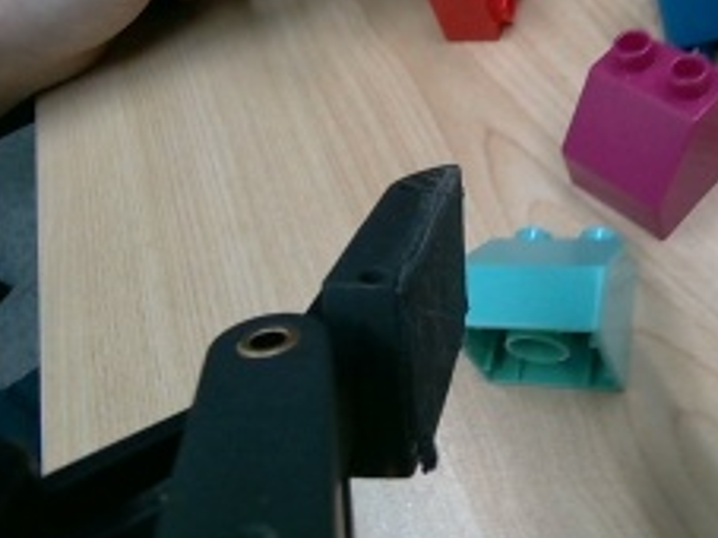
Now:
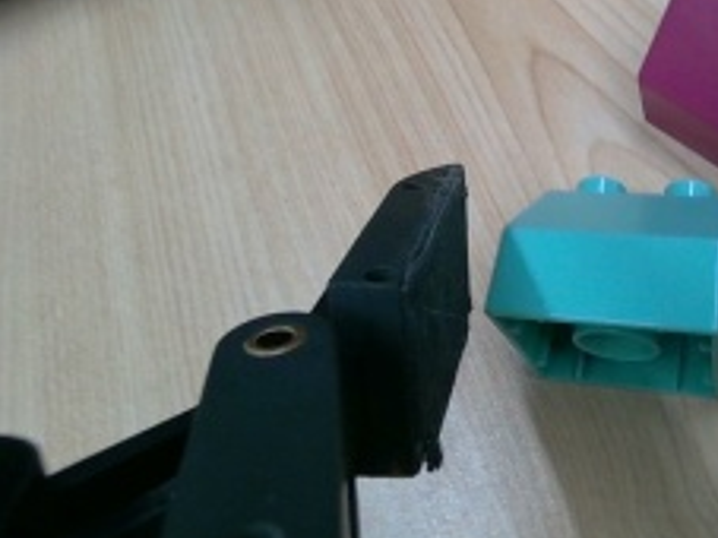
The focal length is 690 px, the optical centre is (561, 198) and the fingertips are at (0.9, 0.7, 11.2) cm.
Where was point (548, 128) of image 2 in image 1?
[497, 191]
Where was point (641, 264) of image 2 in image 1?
[564, 287]
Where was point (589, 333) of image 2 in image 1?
[522, 341]
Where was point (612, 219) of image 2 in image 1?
[541, 256]
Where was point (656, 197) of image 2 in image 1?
[574, 241]
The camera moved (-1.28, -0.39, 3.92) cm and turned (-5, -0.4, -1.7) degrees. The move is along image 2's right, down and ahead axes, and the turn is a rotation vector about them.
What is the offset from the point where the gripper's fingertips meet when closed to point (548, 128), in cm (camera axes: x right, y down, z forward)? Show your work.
Same point in image 1: (497, 191)
Lens distortion: small
With the camera's turn undone = (497, 191) rotated by (5, 0.4, 1.7) degrees = (503, 129)
Shift in x = 503 - 548 = -45 px
Pixels from centre = 503 - 561 = -58 px
Depth = (focal length × move right - pixels from centre × move ahead) / shift = (690 × (-1.28) - (-58) × 3.92) / (-45) = (-883.2 - (-227.36)) / (-45) = -655.84 / (-45) = 14.6 cm
Right of the camera = (x - centre x) × depth / focal length = (548 - 561) × 14.6 / 690 = -0.3 cm
Down from the camera = (y - centre y) × depth / focal length = (128 - 198) × 14.6 / 690 = -1.5 cm
Offset = (right, down, depth) - fingertips = (-0.3, -1.5, 14.6) - (0.9, 0.7, 11.2) = (-1.2, -2.2, 3.4) cm
Is that point where the fingertips would close? no
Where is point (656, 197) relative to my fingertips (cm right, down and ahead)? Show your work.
Same point in image 1: (574, 241)
Lens distortion: small
With the camera's turn undone = (574, 241) rotated by (5, 0.4, 1.7) degrees = (578, 181)
Shift in x = 578 - 656 = -78 px
Pixels from centre = 578 - 561 = 17 px
Depth = (focal length × move right - pixels from centre × move ahead) / shift = (690 × (-1.28) - 17 × 3.92) / (-78) = (-883.2 - 66.64) / (-78) = -949.84 / (-78) = 12.2 cm
Right of the camera = (x - centre x) × depth / focal length = (656 - 561) × 12.2 / 690 = 1.7 cm
Down from the camera = (y - centre y) × depth / focal length = (197 - 198) × 12.2 / 690 = 0.0 cm
Offset = (right, down, depth) - fingertips = (1.7, 0.0, 12.2) - (0.9, 0.7, 11.2) = (0.8, -0.7, 1.0) cm
Is that point where the fingertips would close? maybe
